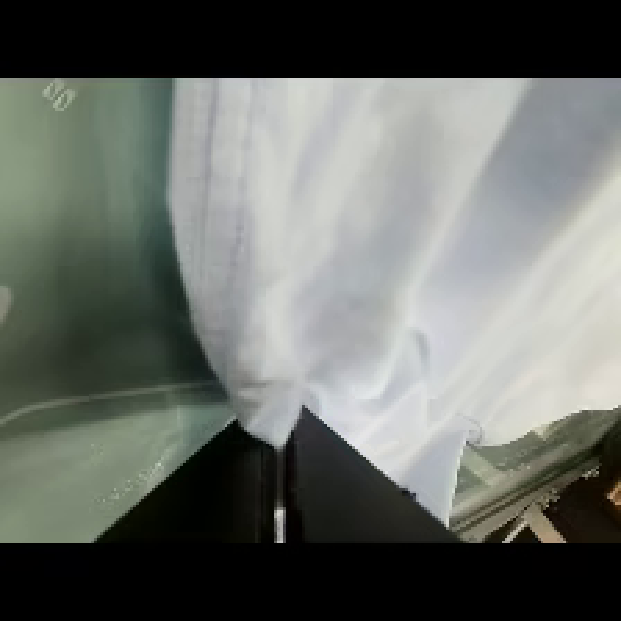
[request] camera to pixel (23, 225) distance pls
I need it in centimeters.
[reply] 9.5
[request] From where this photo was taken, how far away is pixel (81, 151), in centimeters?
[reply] 9.2
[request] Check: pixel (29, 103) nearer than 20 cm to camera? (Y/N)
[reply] Y
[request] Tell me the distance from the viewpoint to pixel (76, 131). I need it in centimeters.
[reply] 9.0
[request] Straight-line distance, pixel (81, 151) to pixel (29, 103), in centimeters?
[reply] 1.0
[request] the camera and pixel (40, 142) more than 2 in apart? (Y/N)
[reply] Y
